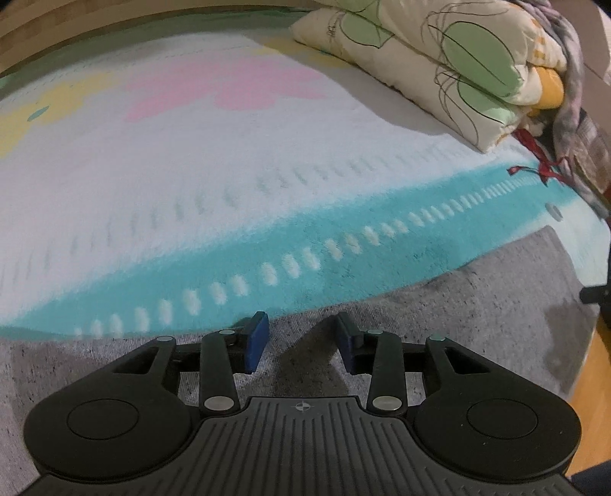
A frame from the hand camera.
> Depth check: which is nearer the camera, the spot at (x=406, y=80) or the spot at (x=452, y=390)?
The spot at (x=452, y=390).
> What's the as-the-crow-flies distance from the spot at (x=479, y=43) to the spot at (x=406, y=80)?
14.9 cm.
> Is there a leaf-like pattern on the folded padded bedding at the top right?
Yes, there is.
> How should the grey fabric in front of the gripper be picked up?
Pinch a raised fold of the grey fabric between the jaws and lift it slowly, so the cloth underneath isn't dragged along.
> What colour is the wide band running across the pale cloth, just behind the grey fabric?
The wide band is teal.
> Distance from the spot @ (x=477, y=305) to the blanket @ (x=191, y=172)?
25.7 cm.
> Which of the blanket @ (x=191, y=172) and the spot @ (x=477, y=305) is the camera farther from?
The blanket.
